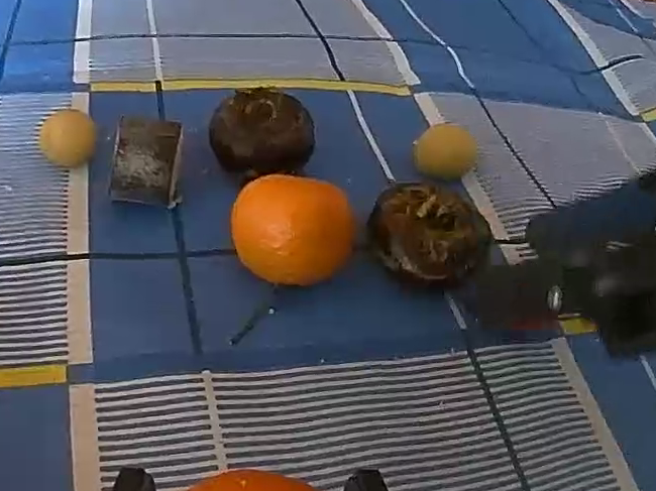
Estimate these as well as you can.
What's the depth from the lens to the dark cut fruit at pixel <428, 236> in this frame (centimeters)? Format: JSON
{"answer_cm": 21.1}
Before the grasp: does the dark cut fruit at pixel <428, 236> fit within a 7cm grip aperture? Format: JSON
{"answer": true}
